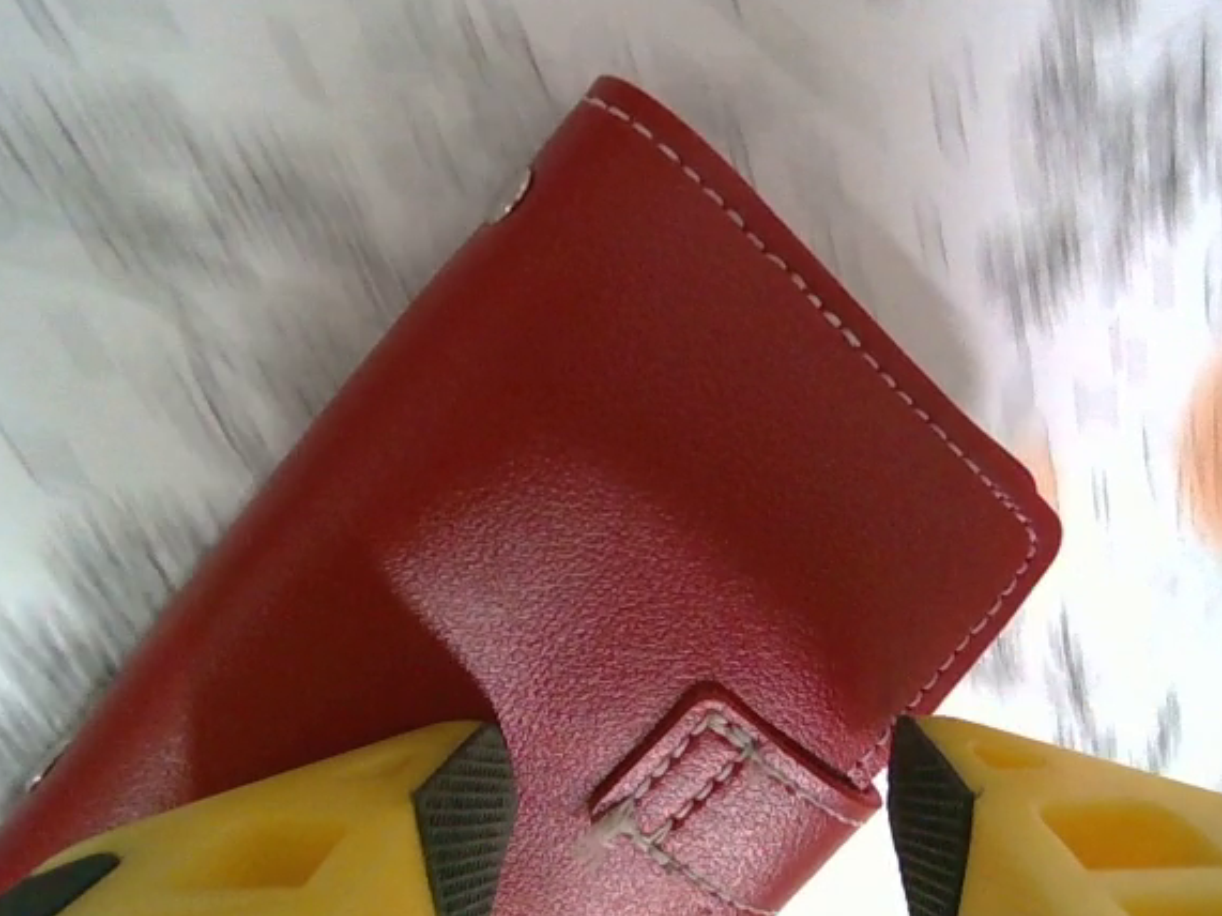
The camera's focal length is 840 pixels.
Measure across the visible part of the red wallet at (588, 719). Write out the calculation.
Real size ≈ 8.0 cm
Opposite edges: (281, 466), (795, 889)
Apparent size = √((795 − 281)² + (889 − 466)²) = 666 px
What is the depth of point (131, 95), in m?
0.079
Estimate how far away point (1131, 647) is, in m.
0.140
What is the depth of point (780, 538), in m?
0.095
